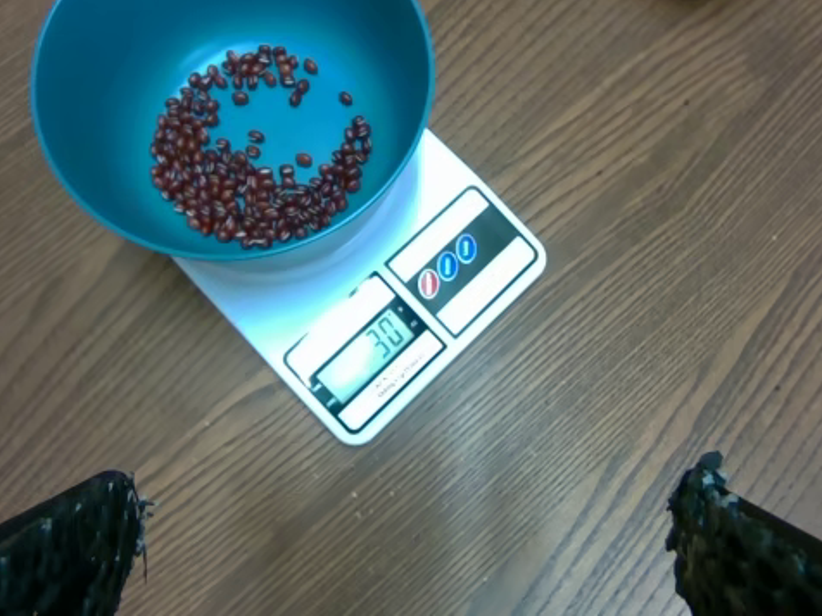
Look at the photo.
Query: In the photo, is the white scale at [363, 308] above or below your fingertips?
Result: above
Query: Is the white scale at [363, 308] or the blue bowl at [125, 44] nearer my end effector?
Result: white scale
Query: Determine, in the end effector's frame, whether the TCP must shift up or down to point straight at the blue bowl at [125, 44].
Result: up
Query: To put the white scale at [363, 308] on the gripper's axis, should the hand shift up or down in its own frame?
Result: down
